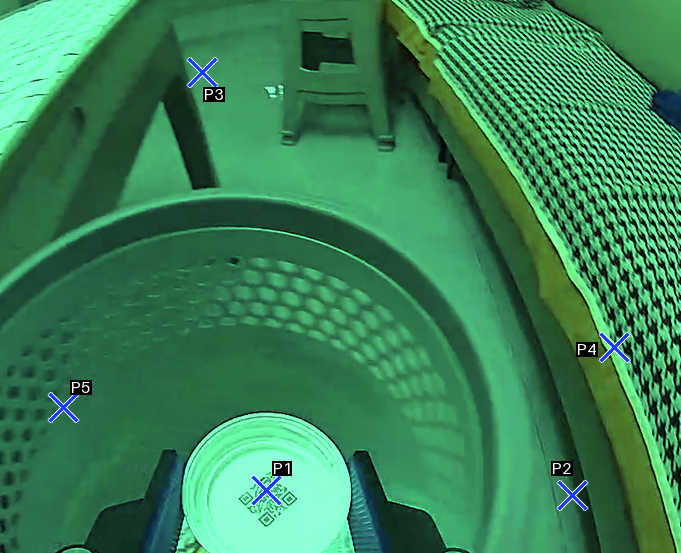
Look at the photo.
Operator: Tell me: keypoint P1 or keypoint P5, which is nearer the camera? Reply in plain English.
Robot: Keypoint P1, I think.
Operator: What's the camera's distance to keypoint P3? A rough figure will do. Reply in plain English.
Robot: 86 inches, roughly.
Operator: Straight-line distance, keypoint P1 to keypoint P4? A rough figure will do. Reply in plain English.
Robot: My estimate is 22 inches.
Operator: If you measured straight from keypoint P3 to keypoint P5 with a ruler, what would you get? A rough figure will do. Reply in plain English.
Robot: Around 89 inches.
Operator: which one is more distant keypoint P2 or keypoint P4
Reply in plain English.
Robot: Looks like keypoint P2.
